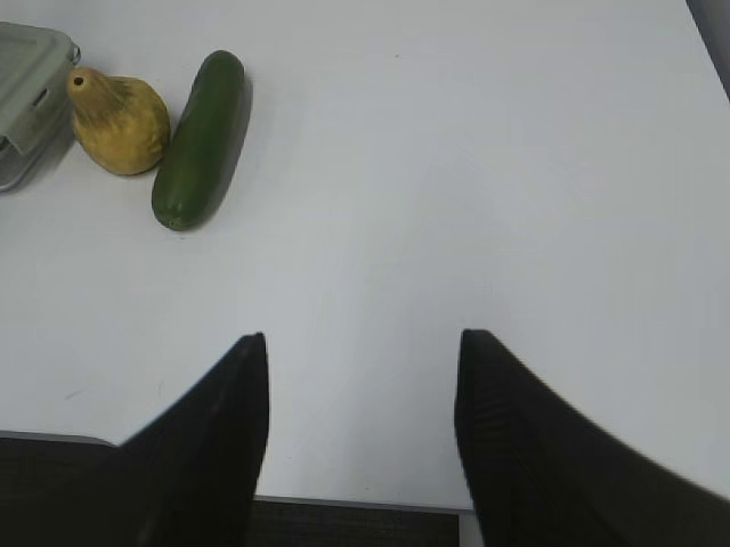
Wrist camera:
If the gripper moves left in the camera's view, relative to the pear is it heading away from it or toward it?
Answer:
toward it
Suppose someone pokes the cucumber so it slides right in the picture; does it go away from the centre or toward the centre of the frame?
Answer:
toward the centre
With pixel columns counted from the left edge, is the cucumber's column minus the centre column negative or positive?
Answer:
negative
